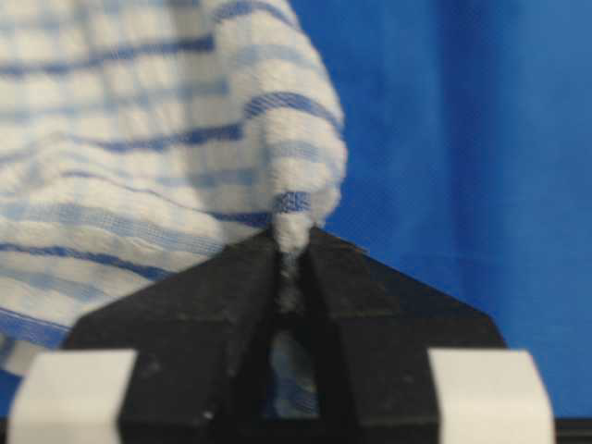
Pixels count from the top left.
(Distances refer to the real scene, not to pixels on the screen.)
[INFO] pixel <575, 169> distance from pixel <482, 30>: 5.6 cm
[INFO] pixel <499, 274> depth estimate: 11.5 cm
[INFO] pixel <499, 147> range from camera: 19.6 cm
[INFO] camera range to pixel <575, 169>: 19.6 cm
